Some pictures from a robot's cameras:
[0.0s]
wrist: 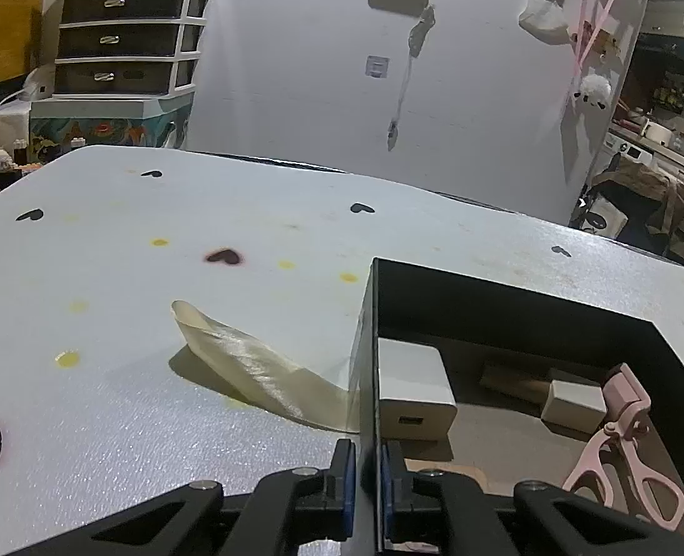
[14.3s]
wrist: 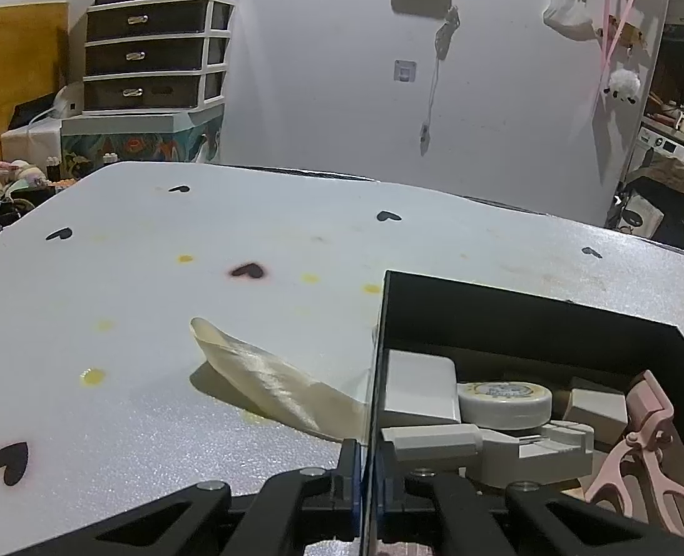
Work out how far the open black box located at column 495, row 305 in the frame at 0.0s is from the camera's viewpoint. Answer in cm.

26.8

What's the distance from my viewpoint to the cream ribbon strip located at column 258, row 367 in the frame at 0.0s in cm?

23.9

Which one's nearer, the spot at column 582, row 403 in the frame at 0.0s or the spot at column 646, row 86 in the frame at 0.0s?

spot at column 582, row 403 in the frame at 0.0s

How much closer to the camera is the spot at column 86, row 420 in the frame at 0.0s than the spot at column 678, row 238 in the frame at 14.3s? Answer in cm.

87.8

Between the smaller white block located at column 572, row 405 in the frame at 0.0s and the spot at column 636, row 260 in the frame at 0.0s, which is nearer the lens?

smaller white block located at column 572, row 405 in the frame at 0.0s

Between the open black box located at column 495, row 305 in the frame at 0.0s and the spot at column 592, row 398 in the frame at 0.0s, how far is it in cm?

8.7

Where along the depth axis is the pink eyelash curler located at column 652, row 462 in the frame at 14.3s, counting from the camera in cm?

20.3

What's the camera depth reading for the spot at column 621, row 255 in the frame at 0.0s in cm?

60.1

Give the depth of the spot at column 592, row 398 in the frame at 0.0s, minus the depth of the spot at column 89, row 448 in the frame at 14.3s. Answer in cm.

4.7

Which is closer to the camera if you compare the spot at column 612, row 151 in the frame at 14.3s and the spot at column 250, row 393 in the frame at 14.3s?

spot at column 250, row 393 in the frame at 14.3s

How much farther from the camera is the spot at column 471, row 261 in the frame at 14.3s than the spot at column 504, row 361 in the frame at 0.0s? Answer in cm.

16.8

